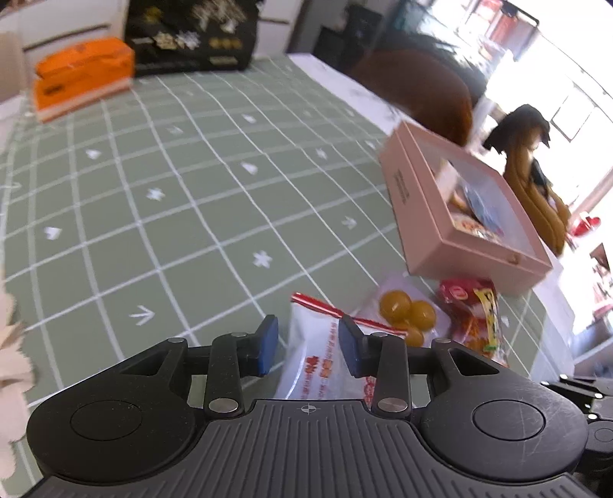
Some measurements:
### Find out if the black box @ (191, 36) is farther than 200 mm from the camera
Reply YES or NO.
YES

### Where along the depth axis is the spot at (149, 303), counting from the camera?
~167 mm

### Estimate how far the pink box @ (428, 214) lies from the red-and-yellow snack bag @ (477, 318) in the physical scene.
~107 mm

